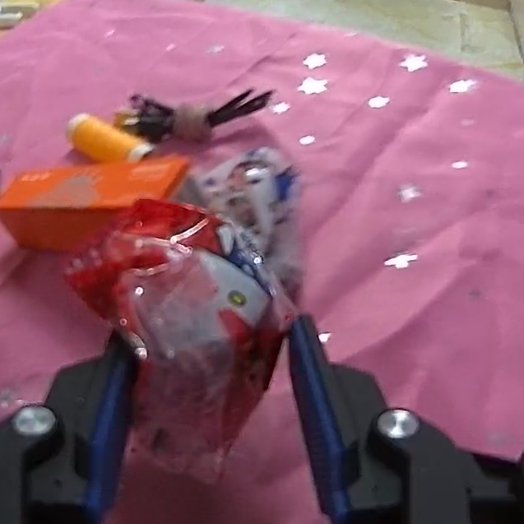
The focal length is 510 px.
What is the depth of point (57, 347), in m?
0.169
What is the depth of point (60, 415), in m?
0.080
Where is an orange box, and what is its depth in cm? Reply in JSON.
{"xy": [56, 207], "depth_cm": 16.9}
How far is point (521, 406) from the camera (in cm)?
13.5
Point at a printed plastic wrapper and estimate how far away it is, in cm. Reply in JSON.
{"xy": [170, 274], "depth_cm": 10.7}
